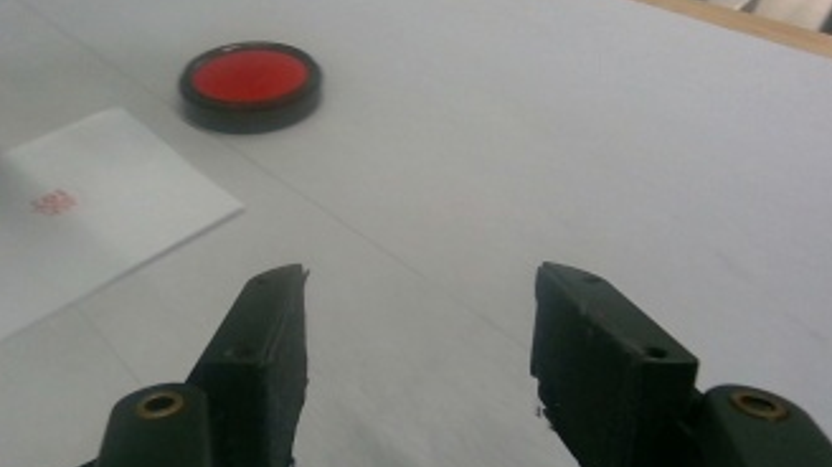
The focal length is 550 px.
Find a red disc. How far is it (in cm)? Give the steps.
Position in the image: (252, 77)
Opposite edges: (191, 76), (308, 76)
Size in pixels = 308 − 191 = 117 px
Actual size ≈ 5.7 cm
Distance from the camera = focal length × actual size / size in pixels = 550 × 5.7 / 117 = 26.8 cm
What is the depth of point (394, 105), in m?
0.272
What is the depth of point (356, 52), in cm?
31.1
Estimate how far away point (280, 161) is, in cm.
23.8
